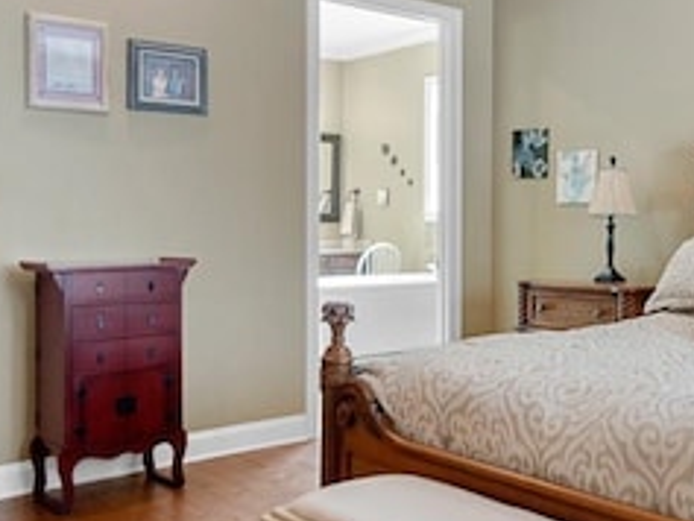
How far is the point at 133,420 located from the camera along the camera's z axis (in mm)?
3936

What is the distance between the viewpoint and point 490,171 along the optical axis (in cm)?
544

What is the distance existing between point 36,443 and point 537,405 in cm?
246

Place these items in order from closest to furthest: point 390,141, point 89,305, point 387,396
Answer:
1. point 387,396
2. point 89,305
3. point 390,141

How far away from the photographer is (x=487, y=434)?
7.64 ft

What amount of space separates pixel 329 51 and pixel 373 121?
2.79ft

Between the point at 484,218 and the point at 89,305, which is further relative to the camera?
the point at 484,218

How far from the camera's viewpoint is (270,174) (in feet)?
15.2

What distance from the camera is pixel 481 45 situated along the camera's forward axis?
5358 mm

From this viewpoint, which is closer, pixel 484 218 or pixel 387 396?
pixel 387 396

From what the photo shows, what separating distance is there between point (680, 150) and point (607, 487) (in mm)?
2776

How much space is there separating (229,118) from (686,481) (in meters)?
3.18

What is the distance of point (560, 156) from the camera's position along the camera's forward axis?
499 centimetres

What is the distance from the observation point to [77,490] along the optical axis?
13.4 feet

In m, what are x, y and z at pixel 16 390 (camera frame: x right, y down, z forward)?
(-1.30, 0.52, 4.01)

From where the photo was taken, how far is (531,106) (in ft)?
17.0

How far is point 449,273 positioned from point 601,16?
5.73 feet

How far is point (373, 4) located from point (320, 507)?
3.33 meters

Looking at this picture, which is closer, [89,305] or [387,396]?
[387,396]

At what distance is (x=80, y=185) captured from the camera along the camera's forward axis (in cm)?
410

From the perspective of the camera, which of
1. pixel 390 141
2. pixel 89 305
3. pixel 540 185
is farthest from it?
pixel 390 141

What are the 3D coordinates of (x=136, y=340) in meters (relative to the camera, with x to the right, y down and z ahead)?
(-0.82, 0.32, 3.91)

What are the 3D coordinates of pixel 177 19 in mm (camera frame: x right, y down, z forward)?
(-751, -1123, 4288)
